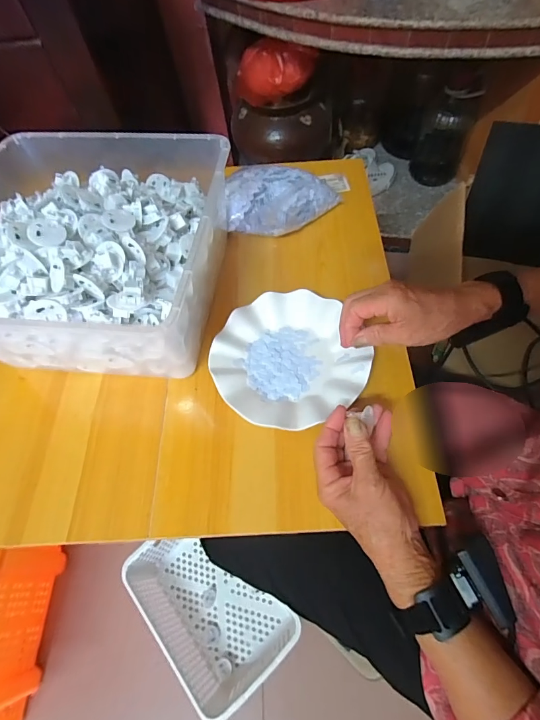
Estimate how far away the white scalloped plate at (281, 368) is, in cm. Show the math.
Edges: (208, 359), (374, 359)
Physical size: about 20.0 cm
Size in the image = 374 - 208 = 166 px
Focal length: about 380 px
Depth = focal length * physical size / size in the image = 380 * 20.0 / 166 = 45.8 cm
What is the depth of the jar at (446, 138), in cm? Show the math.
Edges: (475, 78), (435, 187)
Physical size: about 37.1 cm
Size in the image = sqrt((475 - 435)^2 + (187 - 78)^2) = 116 px
Depth = focal length * physical size / size in the image = 380 * 37.1 / 116 = 121.5 cm
